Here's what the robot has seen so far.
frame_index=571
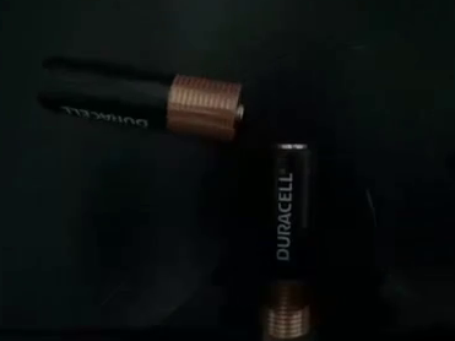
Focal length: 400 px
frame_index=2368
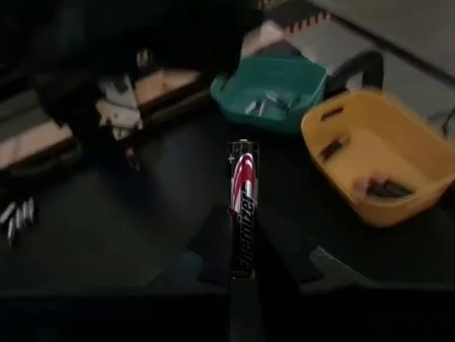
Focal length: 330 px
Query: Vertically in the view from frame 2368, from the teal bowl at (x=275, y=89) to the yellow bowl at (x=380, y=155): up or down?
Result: down
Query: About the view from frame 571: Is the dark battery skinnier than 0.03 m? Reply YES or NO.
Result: YES
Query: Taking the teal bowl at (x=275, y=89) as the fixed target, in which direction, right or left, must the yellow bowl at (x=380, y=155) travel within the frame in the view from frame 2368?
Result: left
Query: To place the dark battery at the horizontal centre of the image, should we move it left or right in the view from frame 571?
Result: right
